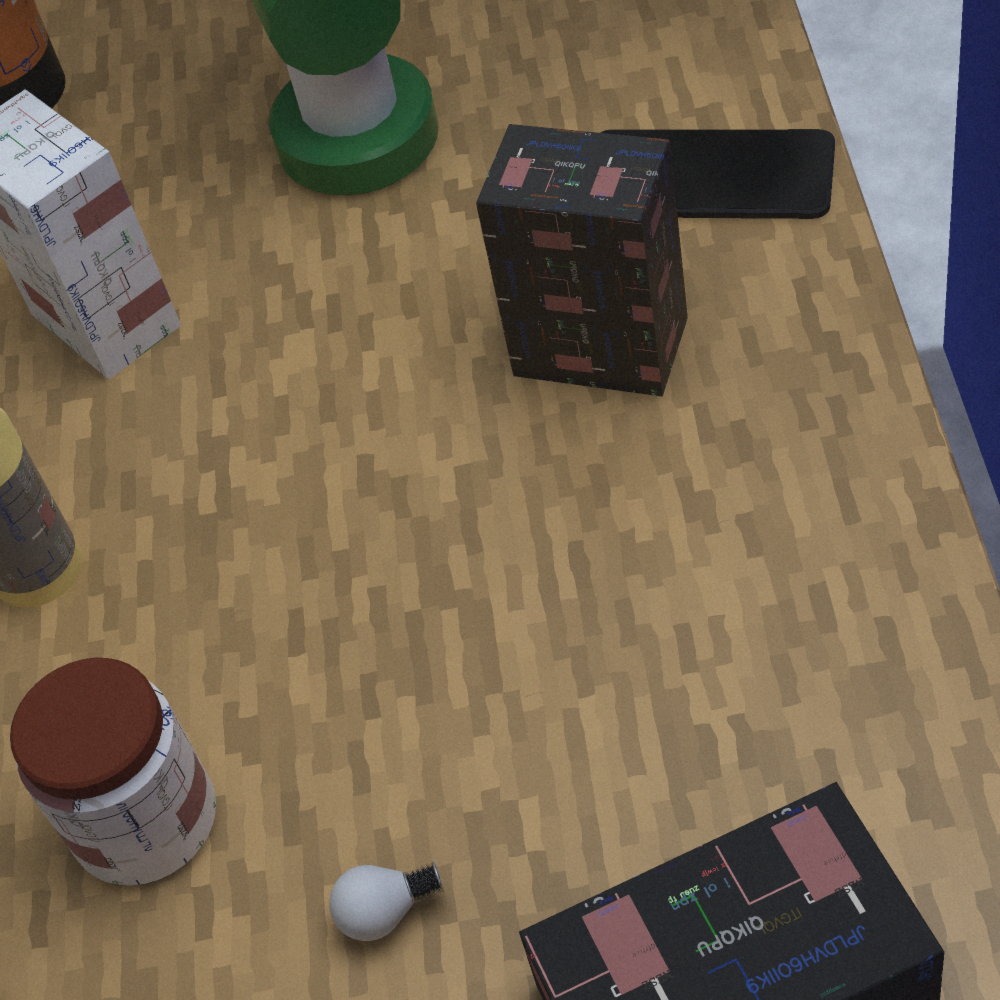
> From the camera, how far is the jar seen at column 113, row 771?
Around 36.6 inches
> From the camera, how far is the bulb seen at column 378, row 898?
Around 37.4 inches
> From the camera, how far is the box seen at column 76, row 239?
Around 45.4 inches
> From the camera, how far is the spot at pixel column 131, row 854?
Around 38.6 inches
